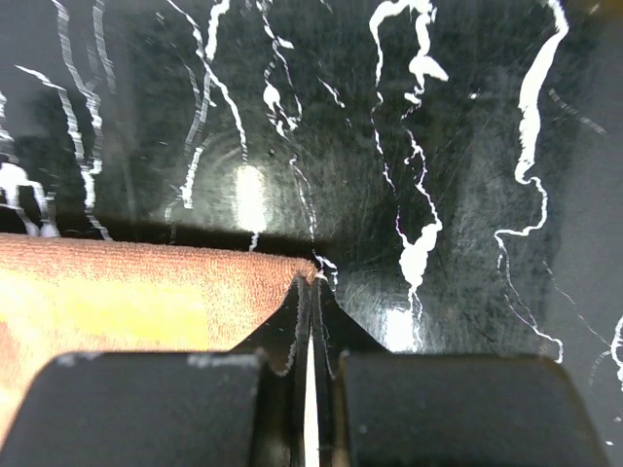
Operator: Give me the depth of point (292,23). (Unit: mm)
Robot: 136mm
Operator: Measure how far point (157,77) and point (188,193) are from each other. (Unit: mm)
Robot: 48mm
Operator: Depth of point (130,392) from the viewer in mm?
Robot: 32mm
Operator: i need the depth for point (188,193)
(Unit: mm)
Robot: 164mm
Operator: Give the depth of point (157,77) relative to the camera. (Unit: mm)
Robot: 152mm
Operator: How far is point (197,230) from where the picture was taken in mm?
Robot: 169mm
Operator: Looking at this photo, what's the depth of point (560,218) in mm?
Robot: 139mm
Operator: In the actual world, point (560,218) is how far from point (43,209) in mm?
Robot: 225mm
